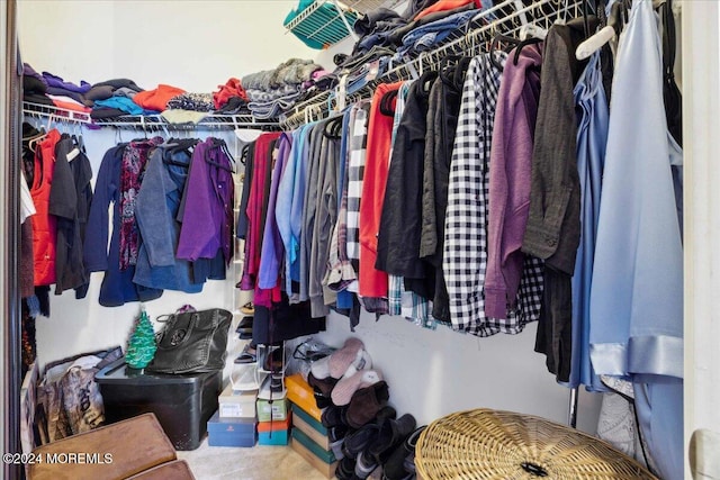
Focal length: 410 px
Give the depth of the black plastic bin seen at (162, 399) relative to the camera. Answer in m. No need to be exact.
1.67

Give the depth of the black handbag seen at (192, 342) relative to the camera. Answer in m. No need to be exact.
1.86

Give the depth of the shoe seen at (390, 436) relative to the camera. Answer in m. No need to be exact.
1.41

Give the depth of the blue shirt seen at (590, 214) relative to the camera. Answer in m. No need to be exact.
0.74

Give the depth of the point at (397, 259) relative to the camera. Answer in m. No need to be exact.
0.90

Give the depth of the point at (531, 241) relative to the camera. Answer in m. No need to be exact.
0.73

